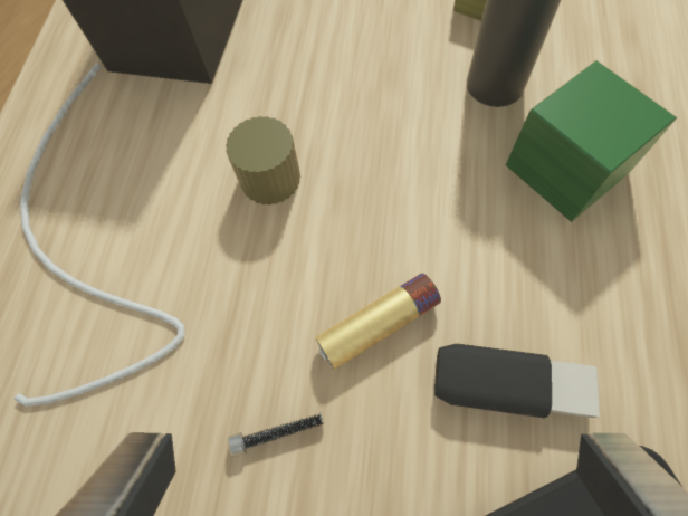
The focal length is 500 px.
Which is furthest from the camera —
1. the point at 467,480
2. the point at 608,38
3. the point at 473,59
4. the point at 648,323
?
the point at 608,38

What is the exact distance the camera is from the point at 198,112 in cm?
24.9

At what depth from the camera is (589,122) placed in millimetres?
190

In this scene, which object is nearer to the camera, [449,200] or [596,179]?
[596,179]

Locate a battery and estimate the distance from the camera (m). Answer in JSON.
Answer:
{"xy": [378, 321], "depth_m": 0.187}

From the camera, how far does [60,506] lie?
17.9 cm

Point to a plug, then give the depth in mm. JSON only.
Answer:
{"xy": [514, 382], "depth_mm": 177}

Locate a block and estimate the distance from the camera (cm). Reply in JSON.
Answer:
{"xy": [586, 139], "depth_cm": 18.7}

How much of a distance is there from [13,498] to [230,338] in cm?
9.5

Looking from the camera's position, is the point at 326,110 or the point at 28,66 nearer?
the point at 326,110

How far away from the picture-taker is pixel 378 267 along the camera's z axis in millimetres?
211

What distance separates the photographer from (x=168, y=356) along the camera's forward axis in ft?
0.65

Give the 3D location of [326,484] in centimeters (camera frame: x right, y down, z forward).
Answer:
(-0.6, 8.1, 17.8)

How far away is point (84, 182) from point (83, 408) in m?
0.10

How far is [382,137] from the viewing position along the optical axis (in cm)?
23.8

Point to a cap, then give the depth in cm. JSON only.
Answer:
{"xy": [264, 160], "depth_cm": 20.4}

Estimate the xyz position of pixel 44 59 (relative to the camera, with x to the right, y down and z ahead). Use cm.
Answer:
(-16.2, -10.7, 26.8)

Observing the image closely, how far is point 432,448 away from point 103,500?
11.9 centimetres

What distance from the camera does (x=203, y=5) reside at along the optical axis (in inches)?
9.17

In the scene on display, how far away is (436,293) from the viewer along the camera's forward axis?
19.2 centimetres

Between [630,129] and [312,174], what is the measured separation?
5.14 inches

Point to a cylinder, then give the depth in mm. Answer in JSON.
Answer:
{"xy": [509, 45], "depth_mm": 209}

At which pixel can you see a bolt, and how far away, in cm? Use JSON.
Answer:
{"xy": [258, 438], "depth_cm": 18.0}
